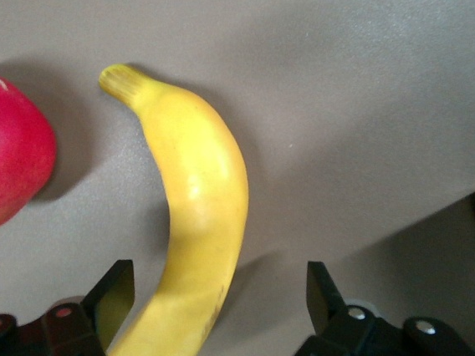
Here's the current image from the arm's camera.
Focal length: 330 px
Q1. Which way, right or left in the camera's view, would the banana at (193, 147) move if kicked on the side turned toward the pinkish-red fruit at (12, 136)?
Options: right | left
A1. right

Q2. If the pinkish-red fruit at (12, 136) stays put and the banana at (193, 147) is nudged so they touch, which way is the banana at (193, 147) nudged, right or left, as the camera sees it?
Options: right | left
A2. left

